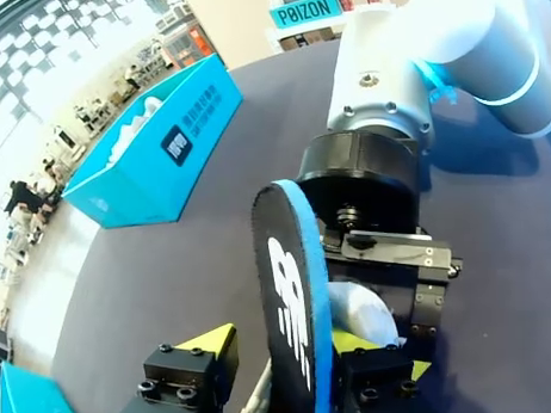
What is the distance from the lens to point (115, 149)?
0.472 meters

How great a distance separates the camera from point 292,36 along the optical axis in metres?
1.312

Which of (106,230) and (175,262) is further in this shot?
(106,230)

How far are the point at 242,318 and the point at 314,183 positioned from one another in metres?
0.178

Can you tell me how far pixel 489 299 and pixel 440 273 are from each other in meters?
0.093

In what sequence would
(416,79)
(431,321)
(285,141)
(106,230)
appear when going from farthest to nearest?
(106,230), (285,141), (416,79), (431,321)

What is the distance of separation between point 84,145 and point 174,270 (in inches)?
309.97

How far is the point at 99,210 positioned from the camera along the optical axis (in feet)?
1.380

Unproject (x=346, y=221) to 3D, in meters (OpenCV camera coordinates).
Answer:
(0.038, 0.008, 0.131)

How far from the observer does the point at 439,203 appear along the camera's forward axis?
0.731ft

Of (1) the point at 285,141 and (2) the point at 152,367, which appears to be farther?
(1) the point at 285,141

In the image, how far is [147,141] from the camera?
0.334 m

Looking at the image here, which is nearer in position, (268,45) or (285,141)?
(285,141)

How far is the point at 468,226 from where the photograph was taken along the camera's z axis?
7.64 inches

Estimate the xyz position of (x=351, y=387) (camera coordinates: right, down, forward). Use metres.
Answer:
(0.024, 0.057, 0.062)

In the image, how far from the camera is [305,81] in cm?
51.0

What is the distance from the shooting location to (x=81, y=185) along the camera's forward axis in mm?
347

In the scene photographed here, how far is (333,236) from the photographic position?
0.598 feet

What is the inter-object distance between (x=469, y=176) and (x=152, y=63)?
8.090 metres

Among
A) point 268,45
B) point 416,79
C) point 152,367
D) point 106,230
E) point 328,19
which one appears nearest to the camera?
point 152,367

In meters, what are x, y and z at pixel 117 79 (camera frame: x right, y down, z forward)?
(-4.573, -3.830, 5.629)

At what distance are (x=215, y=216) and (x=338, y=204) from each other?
0.248 metres

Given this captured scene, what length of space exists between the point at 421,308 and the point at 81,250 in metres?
3.622
